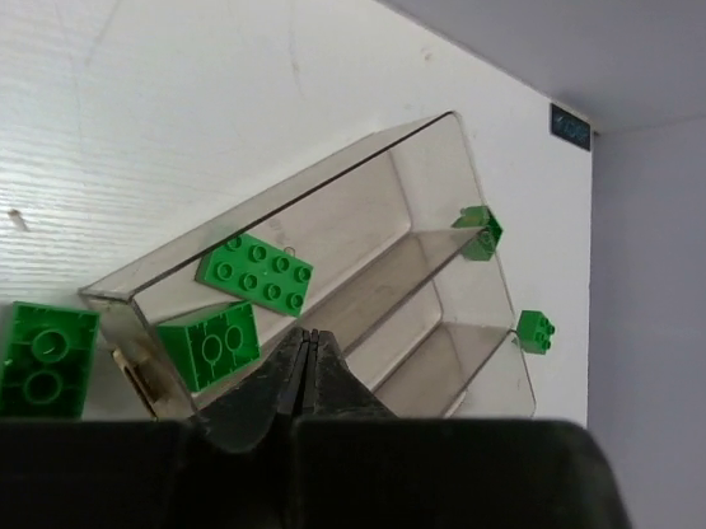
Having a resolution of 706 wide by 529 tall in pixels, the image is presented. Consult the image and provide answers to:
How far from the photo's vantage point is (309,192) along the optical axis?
0.232 m

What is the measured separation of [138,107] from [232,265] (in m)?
0.087

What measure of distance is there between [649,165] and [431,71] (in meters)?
0.378

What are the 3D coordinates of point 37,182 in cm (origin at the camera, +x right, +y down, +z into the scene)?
(-13.3, -3.5, 20.4)

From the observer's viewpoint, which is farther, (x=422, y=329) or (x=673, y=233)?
(x=673, y=233)

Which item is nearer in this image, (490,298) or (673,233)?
(490,298)

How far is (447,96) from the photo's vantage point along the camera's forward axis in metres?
0.403

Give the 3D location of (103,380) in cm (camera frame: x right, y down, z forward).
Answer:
(-11.4, 5.3, 22.0)

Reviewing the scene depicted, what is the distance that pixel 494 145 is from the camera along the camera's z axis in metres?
0.454

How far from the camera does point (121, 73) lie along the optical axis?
22.8 cm

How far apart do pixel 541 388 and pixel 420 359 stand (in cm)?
22.2

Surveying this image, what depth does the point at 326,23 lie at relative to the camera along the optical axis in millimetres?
315

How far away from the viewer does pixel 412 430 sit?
3.3cm

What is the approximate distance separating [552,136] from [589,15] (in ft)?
0.542

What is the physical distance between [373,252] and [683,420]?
0.477 meters

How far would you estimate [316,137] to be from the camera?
1.016ft

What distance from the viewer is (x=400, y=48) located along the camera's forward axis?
36.3cm

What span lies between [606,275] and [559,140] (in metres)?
0.206

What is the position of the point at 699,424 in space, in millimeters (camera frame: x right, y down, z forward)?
(391, 181, 571)

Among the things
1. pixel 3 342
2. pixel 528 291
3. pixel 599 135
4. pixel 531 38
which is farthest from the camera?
pixel 599 135

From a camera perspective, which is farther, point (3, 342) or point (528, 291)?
point (528, 291)

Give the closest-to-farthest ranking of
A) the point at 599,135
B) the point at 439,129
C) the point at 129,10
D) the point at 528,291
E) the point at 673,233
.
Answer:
1. the point at 129,10
2. the point at 439,129
3. the point at 528,291
4. the point at 673,233
5. the point at 599,135

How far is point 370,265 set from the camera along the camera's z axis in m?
0.341
